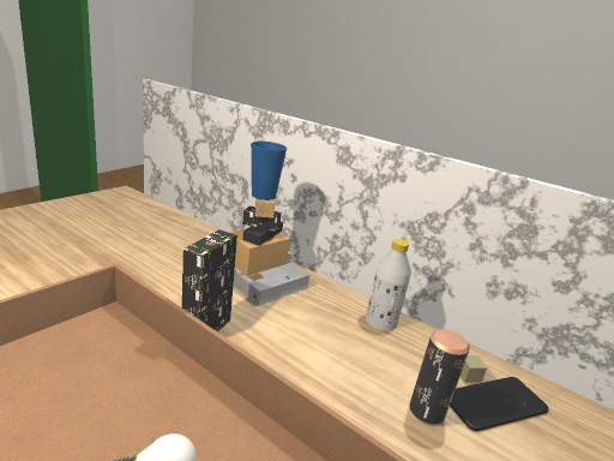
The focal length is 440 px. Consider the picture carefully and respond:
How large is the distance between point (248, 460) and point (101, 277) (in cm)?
40.6

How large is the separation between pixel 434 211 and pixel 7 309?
0.748 meters

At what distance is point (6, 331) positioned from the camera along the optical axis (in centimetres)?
64.8

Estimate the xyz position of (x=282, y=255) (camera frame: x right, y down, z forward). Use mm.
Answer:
(-51, 53, 924)

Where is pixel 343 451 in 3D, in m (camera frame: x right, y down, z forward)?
(0.045, 0.267, 0.523)

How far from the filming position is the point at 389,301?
0.801 metres

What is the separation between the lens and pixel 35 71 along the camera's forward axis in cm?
232.7

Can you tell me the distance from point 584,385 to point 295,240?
669mm

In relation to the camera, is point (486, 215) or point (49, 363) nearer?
point (49, 363)

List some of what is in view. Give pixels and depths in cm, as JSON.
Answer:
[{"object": "phone", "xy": [495, 403], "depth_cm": 67.3}, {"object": "box", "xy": [260, 221], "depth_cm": 88.3}]

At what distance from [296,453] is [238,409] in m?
0.102

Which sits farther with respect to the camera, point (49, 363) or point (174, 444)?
point (49, 363)

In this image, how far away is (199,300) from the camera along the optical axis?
67.1 cm

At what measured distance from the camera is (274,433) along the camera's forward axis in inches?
22.50

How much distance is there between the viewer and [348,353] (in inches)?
29.49

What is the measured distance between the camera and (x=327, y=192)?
1009 mm

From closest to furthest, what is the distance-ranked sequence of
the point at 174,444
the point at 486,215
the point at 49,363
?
the point at 174,444 < the point at 49,363 < the point at 486,215

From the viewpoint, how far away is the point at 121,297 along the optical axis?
2.532 ft
